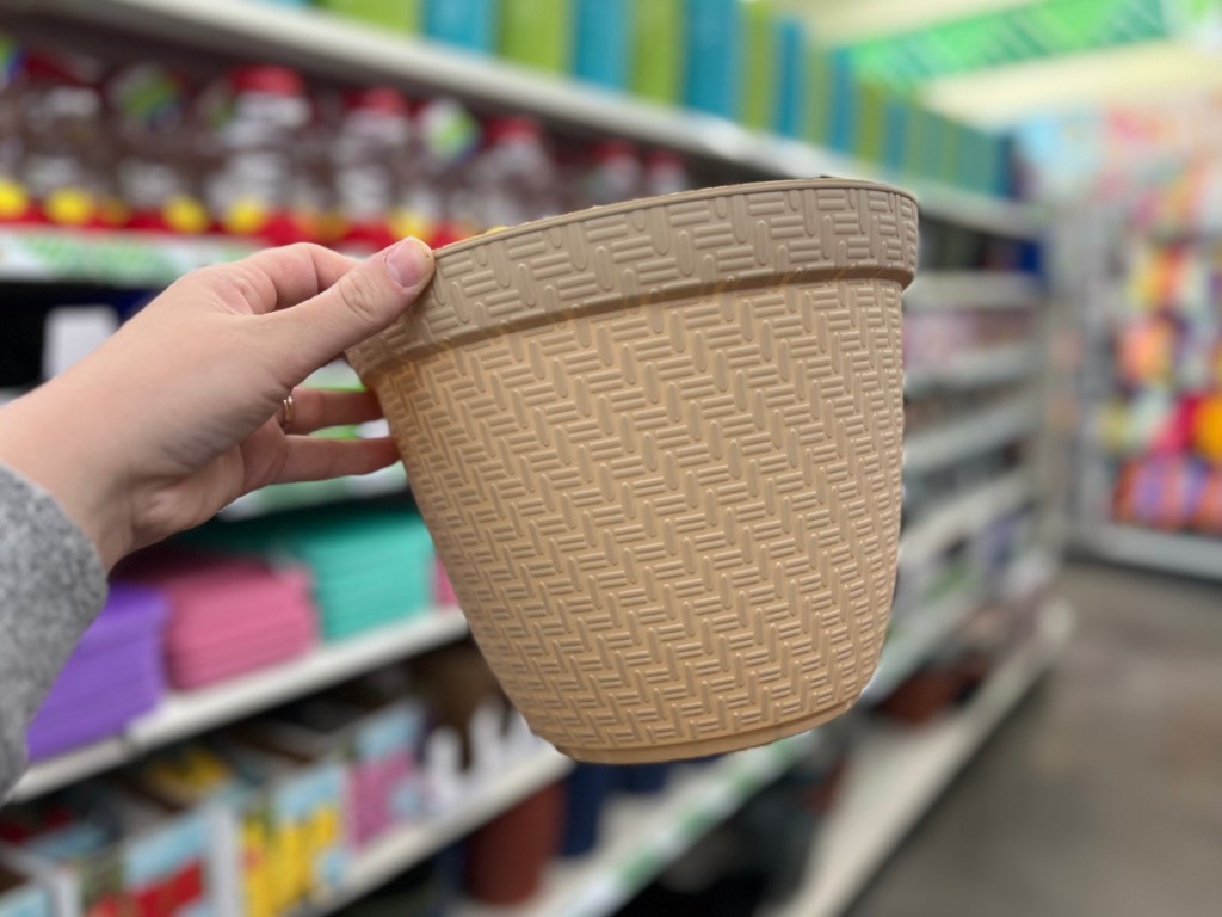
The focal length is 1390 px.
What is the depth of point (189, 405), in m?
0.91
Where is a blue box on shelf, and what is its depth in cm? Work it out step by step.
Location: (791, 78)
Edge pixels: (791, 16), (792, 136)
Size in the image = √((792 − 791)² + (136 − 16)²) = 120 px
True size ≈ 20.1 cm
Distance from the camera = focal length × true size ÷ size in the image = 1390 × 20.1 ÷ 120 = 232.8 cm
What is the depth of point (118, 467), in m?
0.89
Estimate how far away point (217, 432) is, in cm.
92.3
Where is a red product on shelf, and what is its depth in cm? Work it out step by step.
Location: (257, 153)
Edge pixels: (257, 66), (258, 238)
Size in the image = √((258 − 257)² + (238 − 66)²) = 172 px
True size ≈ 18.9 cm
Distance from the camera = focal length × true size ÷ size in the image = 1390 × 18.9 ÷ 172 = 152.7 cm
